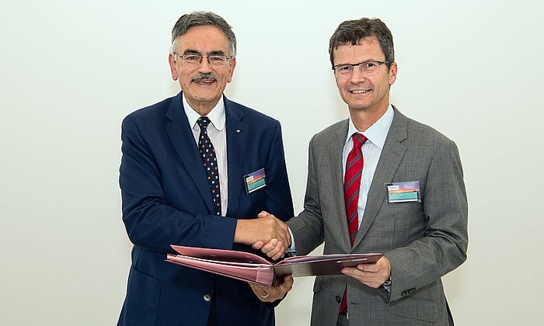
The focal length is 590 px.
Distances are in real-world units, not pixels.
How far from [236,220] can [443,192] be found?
32.5 inches

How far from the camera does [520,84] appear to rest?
387 centimetres

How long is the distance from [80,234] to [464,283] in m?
2.62

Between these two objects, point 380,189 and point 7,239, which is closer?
point 380,189

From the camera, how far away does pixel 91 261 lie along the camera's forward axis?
13.2 ft

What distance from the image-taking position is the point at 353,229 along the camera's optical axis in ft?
7.99

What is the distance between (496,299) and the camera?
403 cm

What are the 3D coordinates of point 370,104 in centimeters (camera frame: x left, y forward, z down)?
(-40, 242, -24)

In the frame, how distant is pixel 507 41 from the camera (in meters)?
3.85

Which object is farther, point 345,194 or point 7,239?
point 7,239

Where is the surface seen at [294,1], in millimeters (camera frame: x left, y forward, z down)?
(-147, 3805, -1035)

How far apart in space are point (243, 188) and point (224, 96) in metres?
0.48

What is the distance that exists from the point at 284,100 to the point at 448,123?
108cm

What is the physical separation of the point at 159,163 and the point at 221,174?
0.28 meters

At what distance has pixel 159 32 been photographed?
3.82 m

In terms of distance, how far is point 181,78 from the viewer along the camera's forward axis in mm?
2611

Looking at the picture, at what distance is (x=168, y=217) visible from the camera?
7.93 ft

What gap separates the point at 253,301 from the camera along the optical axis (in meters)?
2.67

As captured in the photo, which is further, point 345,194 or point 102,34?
point 102,34

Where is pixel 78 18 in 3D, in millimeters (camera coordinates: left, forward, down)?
(1240, 3807, -930)

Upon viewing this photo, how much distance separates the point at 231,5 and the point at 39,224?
6.33ft
